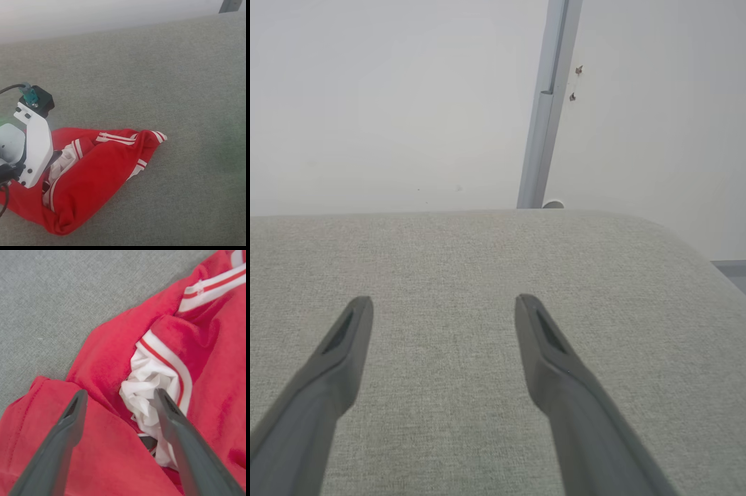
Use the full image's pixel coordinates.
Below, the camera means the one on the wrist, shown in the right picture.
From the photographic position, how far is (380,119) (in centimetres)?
48.5

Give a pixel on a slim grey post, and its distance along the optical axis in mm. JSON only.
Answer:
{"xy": [546, 118], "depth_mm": 564}

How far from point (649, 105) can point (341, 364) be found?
650 mm

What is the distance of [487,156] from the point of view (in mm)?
570

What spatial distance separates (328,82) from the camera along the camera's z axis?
1.428ft

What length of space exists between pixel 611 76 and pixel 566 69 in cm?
7.8

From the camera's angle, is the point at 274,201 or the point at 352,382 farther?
the point at 274,201

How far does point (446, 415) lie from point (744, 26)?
69.6 centimetres

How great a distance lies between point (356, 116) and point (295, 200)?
17.1cm

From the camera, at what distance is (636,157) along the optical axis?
660 millimetres

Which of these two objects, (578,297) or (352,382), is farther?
(578,297)

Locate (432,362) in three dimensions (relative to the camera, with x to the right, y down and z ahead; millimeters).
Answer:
(-43, 75, 226)

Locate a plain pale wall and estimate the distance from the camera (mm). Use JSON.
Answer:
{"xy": [266, 97], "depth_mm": 421}

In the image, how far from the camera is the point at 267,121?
43.8cm

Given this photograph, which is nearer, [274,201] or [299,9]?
[299,9]

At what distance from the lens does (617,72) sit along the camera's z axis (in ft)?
1.83

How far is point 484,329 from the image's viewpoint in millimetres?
258

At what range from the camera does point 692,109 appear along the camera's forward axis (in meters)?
0.63

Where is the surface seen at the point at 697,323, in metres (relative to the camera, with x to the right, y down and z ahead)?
(0.158, 0.061, 0.308)
